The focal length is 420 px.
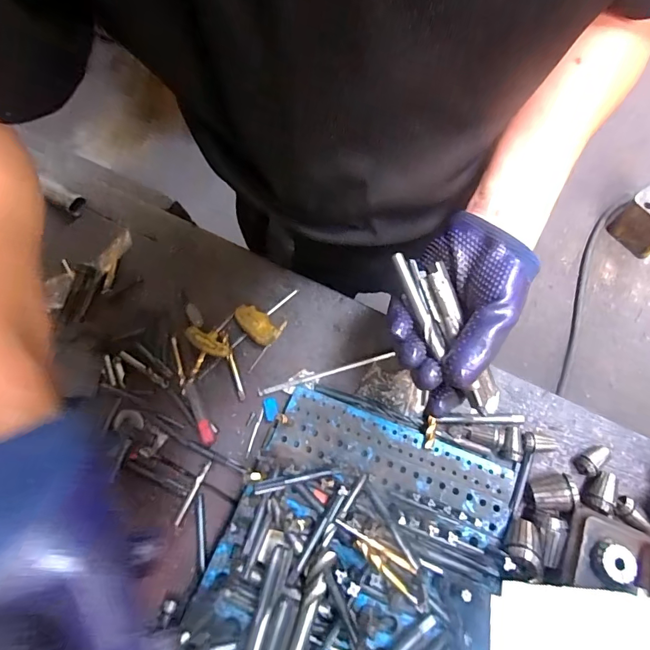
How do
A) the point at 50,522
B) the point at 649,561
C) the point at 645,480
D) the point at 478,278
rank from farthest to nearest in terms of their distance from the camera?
the point at 645,480
the point at 649,561
the point at 478,278
the point at 50,522

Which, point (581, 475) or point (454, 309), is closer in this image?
point (454, 309)

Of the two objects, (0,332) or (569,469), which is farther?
(569,469)

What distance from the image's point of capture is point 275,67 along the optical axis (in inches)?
9.12

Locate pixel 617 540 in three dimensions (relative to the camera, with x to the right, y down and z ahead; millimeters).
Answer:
(256, 185, 357)

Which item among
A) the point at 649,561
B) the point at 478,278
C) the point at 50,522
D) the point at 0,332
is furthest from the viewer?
the point at 649,561

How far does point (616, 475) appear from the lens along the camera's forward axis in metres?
0.395

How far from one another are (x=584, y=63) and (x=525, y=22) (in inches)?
4.65

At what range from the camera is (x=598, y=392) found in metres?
1.130

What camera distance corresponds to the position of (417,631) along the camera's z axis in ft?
1.148

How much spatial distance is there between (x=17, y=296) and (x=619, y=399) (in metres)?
1.332

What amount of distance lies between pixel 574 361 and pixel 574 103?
1.068 meters

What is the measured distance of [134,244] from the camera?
53.3 centimetres

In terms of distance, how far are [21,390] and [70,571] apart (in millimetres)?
79

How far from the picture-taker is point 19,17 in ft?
0.705

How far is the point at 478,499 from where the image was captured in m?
0.394

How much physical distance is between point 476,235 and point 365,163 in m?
0.102

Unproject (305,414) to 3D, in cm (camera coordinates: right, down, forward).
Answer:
(-1.6, 8.8, 44.5)

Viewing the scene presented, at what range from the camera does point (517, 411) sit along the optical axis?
42.9 cm

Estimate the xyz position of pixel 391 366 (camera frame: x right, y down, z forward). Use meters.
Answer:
(0.076, 0.044, 0.465)

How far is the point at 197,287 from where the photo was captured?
52.0 cm

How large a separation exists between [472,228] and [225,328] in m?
0.302

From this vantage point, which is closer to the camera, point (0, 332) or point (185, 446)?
point (0, 332)
